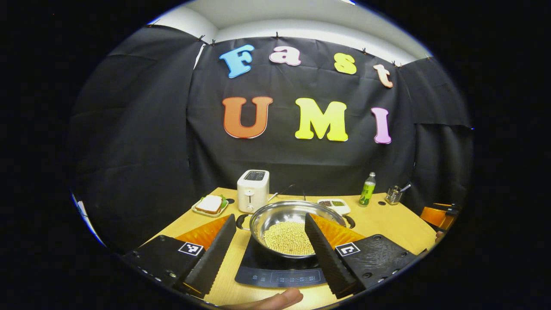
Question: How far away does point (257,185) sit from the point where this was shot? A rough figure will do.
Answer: 501 mm

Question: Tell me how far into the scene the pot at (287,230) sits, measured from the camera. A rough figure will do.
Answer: 342 mm

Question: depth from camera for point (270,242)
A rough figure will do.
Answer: 287 mm

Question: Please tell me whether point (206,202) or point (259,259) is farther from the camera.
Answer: Point (206,202)

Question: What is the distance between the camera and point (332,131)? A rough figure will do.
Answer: 763 mm

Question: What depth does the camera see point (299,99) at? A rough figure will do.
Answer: 743 mm

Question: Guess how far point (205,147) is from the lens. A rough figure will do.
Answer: 800 mm

